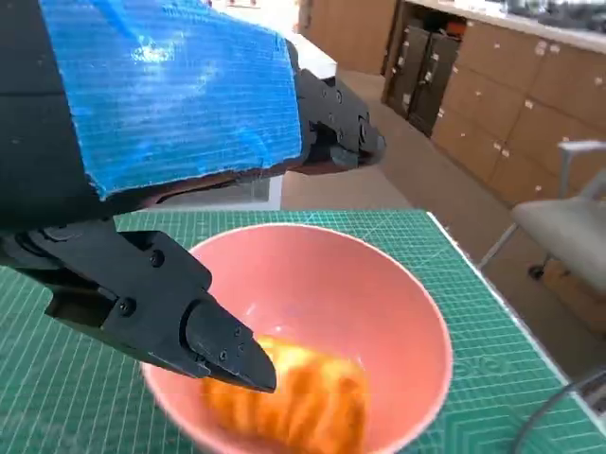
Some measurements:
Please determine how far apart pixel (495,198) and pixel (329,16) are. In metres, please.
2.510
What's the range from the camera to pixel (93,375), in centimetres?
28.8
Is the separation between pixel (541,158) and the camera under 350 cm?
yes
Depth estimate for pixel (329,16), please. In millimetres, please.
3517
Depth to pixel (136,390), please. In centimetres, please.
28.2
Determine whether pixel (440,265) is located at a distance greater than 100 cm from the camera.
no
